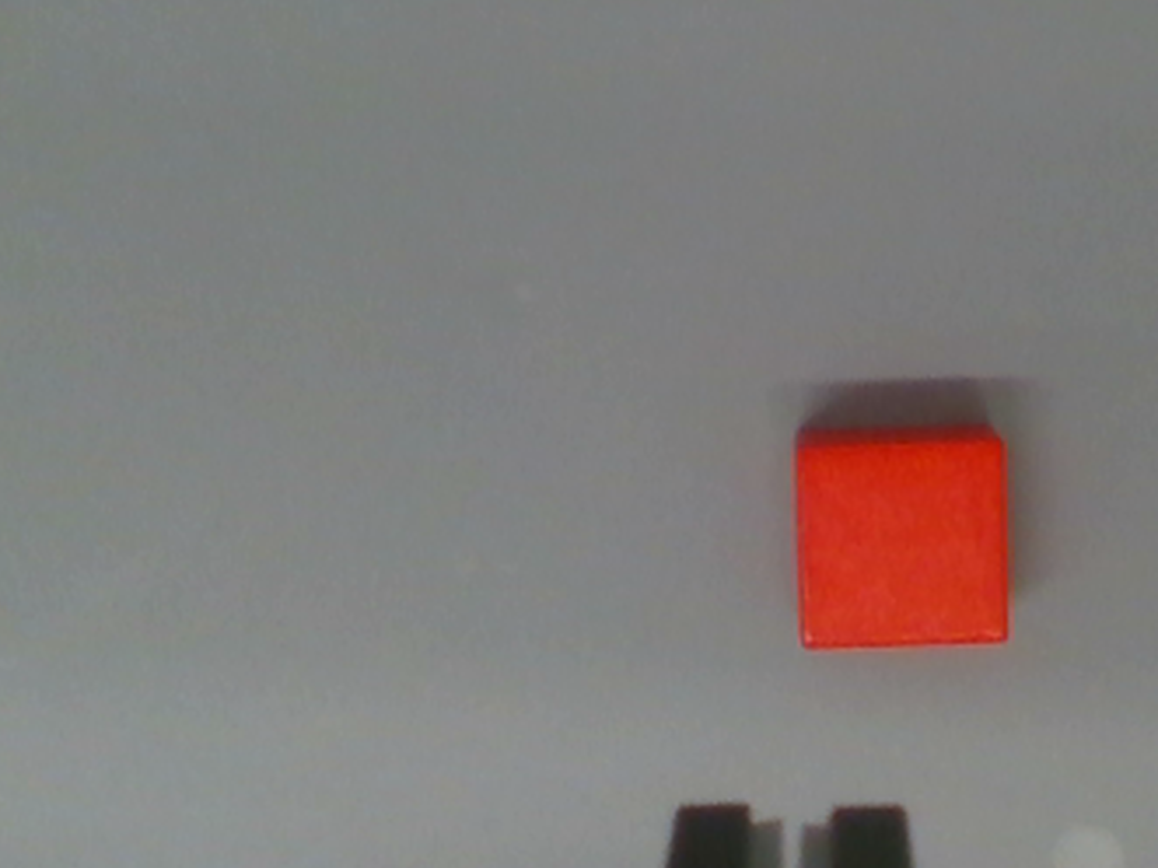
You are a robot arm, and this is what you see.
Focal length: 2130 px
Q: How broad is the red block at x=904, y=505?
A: 1.7 inches
